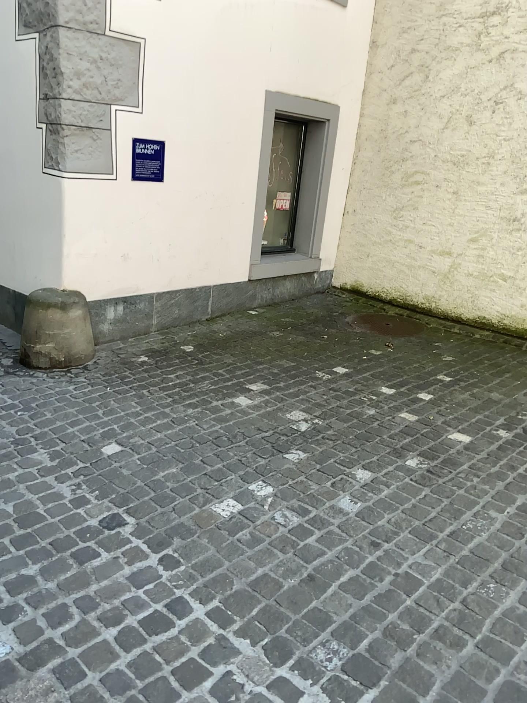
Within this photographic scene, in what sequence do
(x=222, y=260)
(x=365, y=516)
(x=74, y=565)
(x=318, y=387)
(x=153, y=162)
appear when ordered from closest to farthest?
1. (x=74, y=565)
2. (x=365, y=516)
3. (x=318, y=387)
4. (x=153, y=162)
5. (x=222, y=260)

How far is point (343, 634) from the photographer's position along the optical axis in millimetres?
1781

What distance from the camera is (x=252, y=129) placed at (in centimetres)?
479

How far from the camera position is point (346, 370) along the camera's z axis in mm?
4016

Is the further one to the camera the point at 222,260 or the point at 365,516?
the point at 222,260

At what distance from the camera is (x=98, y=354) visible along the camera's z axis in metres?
4.07

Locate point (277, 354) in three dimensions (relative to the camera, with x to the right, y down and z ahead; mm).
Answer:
(92, 35, 4270)

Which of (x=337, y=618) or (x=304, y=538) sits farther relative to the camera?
(x=304, y=538)

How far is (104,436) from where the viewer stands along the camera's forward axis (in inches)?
116

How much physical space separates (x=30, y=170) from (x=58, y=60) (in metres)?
0.88

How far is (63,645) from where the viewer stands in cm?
170

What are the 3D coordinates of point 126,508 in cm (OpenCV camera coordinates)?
(-56, 64, 237)

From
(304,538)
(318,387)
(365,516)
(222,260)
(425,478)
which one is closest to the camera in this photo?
(304,538)

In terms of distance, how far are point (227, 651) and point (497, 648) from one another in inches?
31.8

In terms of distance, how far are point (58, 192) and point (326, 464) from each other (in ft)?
8.06

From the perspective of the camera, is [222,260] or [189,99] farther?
[222,260]

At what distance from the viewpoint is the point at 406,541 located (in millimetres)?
2225

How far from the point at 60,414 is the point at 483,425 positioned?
7.61 feet

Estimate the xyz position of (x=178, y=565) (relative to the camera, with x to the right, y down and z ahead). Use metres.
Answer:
(-0.30, 0.76, 2.05)

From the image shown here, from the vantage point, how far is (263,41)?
4738mm

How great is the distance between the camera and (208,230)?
4.73 meters

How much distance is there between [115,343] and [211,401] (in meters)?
1.21

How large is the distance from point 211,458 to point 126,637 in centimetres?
110
